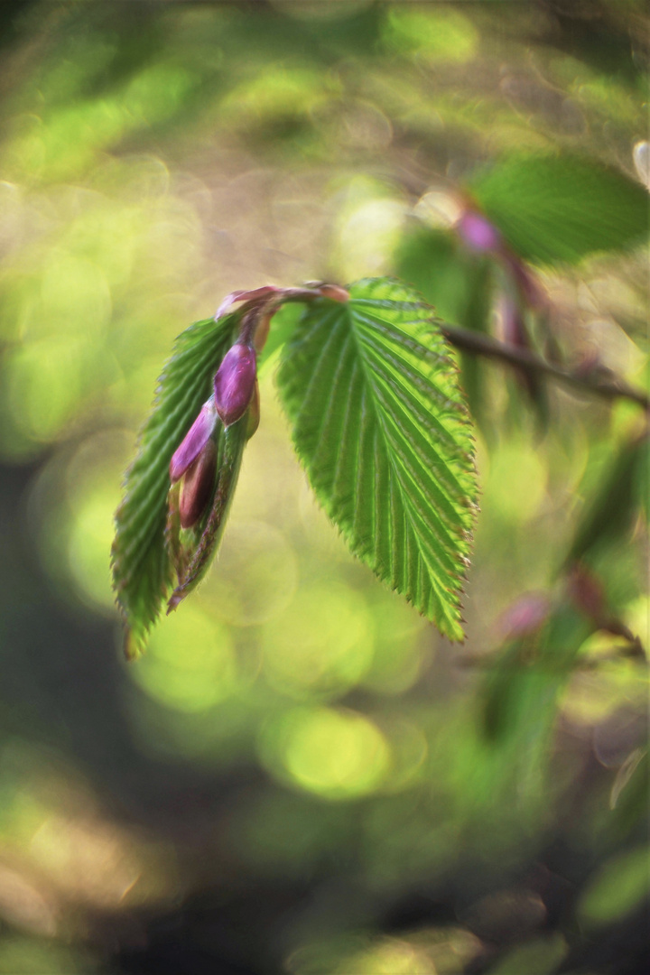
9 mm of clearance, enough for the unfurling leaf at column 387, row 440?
no
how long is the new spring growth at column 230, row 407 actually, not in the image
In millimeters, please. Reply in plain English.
Somewhere around 37 mm.
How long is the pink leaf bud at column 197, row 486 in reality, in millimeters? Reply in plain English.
10 mm.
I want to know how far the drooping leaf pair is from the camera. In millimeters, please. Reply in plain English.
101 mm or so.
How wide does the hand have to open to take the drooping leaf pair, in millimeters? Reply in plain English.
42 mm
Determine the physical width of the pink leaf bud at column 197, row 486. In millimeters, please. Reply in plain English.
Looks like 3 mm.
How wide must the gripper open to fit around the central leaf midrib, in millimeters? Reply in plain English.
I'd say 1 mm.
